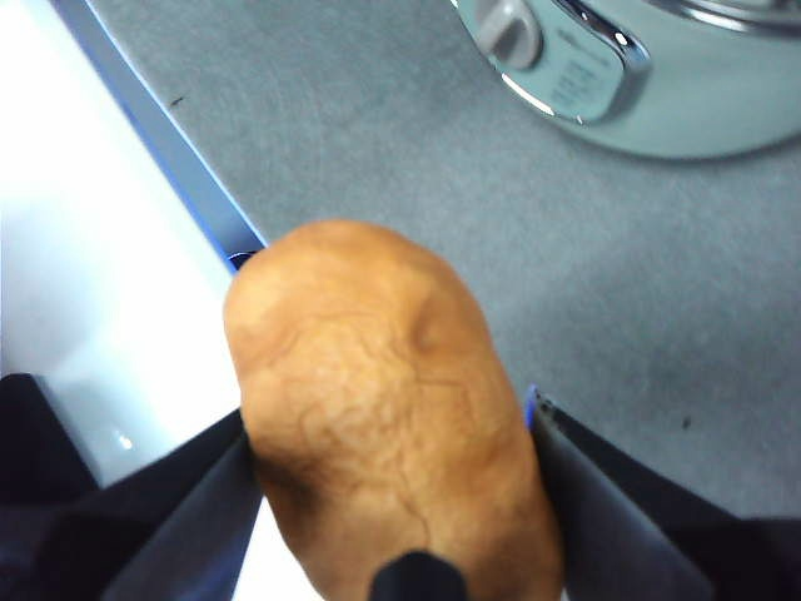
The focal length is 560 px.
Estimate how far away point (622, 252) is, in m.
0.323
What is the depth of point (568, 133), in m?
0.331
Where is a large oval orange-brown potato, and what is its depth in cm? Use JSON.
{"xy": [393, 450], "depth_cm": 8.8}
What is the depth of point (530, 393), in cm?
31.7
